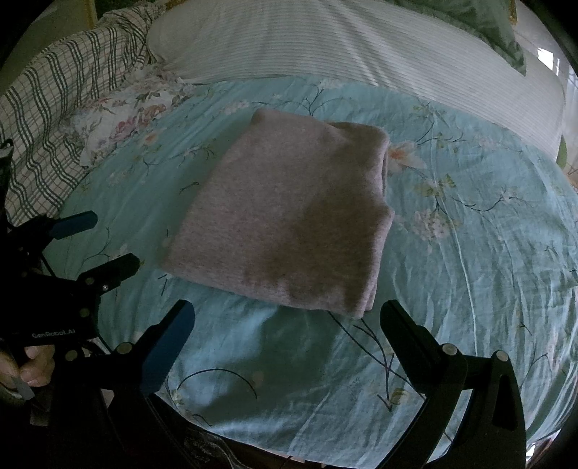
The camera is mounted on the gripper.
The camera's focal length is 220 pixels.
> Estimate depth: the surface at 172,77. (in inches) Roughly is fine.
23
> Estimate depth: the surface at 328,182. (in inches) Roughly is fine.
9
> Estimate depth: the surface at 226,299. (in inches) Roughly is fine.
8
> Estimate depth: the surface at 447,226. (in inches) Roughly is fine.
8
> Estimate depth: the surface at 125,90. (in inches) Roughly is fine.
19
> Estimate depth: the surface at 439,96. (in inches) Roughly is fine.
16
